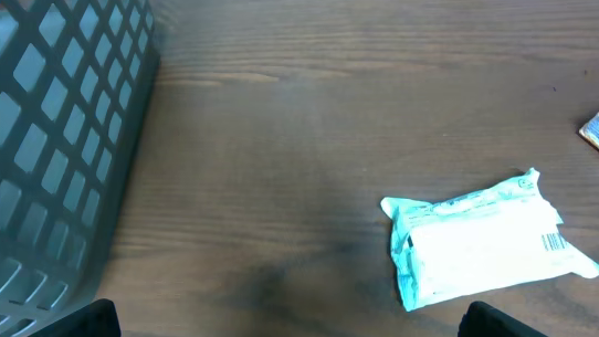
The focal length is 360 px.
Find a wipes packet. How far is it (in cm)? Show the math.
Pixel: (479, 242)
Opposite edges: (393, 257), (559, 223)
Size in pixels = √((559 - 393)² + (257 - 223)²) = 169 px
Actual size ≈ 11.1 cm
Distance from the camera = focal length × actual size / size in pixels = 360 × 11.1 / 169 = 23.6 cm
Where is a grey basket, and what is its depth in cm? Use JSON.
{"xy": [44, 59], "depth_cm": 19.9}
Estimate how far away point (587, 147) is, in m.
0.289
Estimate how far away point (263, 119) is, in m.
0.341
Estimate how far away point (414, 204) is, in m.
0.267
